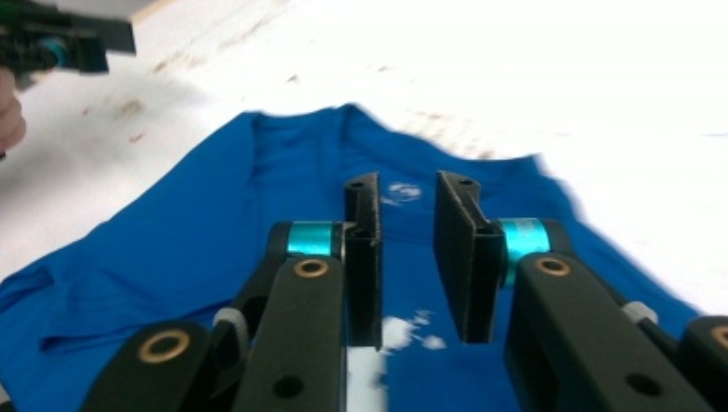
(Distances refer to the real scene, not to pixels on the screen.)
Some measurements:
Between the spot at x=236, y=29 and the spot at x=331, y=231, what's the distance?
40.0 cm

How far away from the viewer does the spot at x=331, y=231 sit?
8.6 cm

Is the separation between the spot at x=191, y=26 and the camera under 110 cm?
Yes

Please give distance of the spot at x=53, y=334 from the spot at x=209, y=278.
8.4 cm

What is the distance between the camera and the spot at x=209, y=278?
21.1 cm

